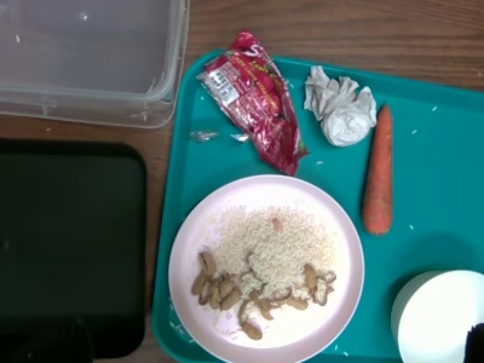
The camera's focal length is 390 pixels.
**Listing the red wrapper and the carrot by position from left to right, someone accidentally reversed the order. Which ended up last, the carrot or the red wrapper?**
the red wrapper

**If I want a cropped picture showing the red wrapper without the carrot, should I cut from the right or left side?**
right

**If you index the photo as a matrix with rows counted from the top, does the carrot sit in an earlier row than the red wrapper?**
no

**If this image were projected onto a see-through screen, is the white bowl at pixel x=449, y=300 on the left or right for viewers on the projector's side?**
right

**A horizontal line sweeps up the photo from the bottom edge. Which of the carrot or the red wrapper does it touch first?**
the carrot

